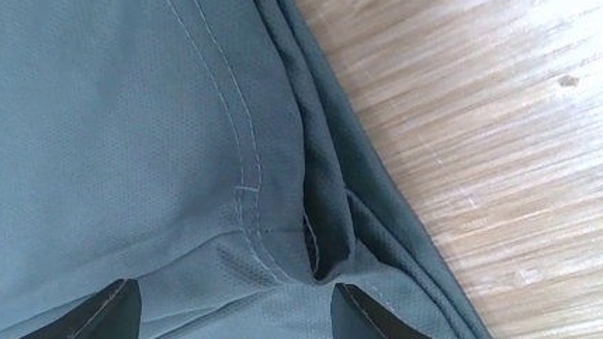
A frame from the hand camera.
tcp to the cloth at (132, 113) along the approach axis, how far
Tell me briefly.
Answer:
Roughly 2.1 inches ahead of the tips.
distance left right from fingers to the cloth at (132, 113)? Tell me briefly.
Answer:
For the cloth at (132, 113): 1.2 inches to the left.
